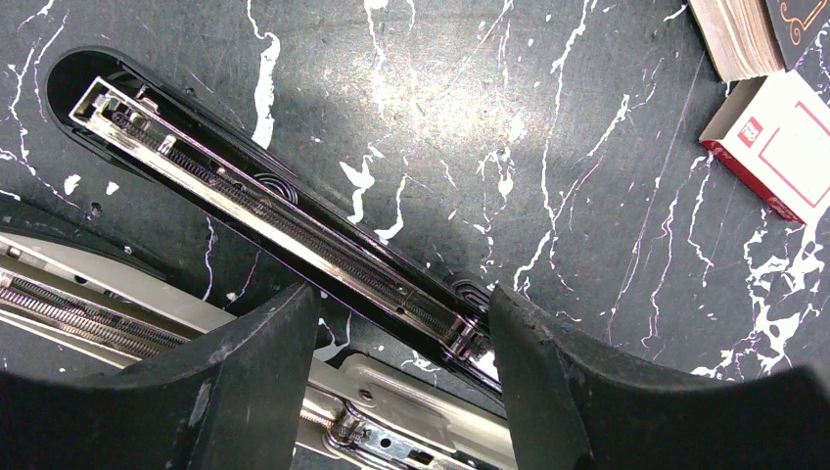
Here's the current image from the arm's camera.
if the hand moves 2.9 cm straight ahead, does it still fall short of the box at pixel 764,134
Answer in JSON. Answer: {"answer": true}
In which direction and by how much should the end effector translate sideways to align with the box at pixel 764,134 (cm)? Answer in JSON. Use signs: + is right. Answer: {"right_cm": 14.7}
